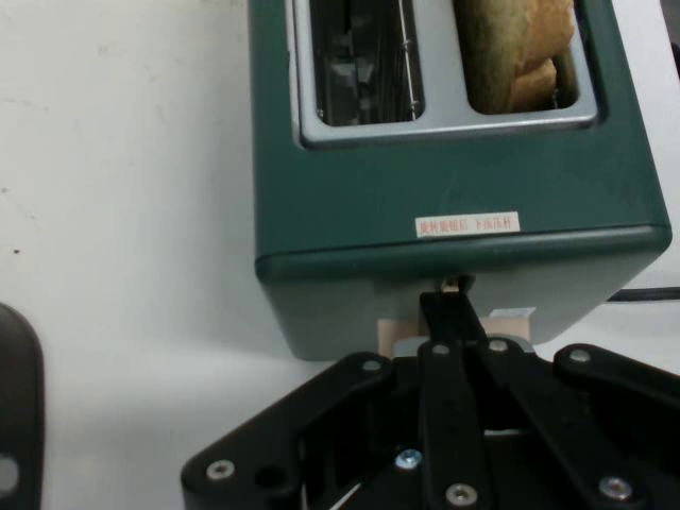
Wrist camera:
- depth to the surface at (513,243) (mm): 186
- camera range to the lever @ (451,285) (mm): 199
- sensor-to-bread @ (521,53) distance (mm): 205
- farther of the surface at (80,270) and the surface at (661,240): surface at (80,270)
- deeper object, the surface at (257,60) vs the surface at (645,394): surface at (257,60)
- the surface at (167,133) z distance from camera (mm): 384
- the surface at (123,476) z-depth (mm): 318
